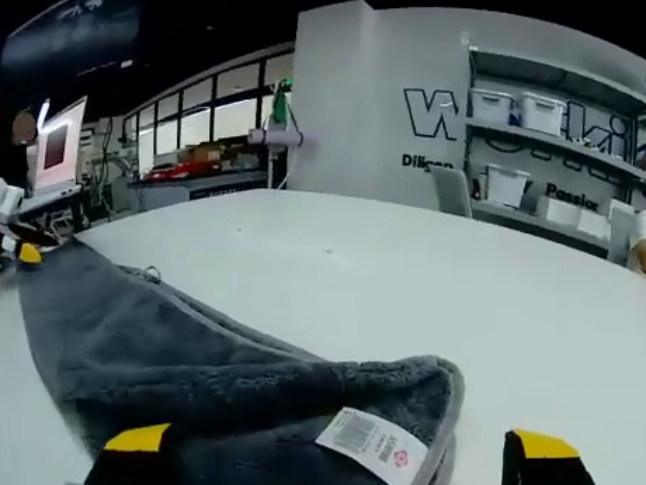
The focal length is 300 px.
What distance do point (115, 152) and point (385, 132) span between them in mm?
4051

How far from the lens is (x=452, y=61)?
2.050 metres

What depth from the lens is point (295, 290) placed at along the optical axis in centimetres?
32.2

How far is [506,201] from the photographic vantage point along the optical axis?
5.800 feet

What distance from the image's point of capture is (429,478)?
3.92 inches

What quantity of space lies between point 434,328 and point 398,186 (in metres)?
2.456

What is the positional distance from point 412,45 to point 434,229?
2399mm

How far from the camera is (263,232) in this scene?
0.559 meters

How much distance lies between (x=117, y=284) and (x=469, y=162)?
2486 millimetres

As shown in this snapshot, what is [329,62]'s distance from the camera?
2.498 meters

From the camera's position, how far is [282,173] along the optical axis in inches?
113.02

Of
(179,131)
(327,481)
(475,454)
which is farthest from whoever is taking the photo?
(179,131)

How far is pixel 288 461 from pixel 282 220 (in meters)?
0.589

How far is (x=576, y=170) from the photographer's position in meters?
1.712

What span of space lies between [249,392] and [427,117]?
2652mm

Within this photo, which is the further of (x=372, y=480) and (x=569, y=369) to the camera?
(x=569, y=369)

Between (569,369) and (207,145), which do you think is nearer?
(569,369)

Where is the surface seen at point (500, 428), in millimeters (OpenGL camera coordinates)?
(113, -113, -135)

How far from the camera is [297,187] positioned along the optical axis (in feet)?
9.656

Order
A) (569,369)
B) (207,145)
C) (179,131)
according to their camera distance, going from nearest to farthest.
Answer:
(569,369) < (207,145) < (179,131)

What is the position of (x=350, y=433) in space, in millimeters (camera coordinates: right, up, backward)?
(12, -88, -116)

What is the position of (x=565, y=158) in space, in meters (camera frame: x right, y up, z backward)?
(1.919, 0.794, -1.749)
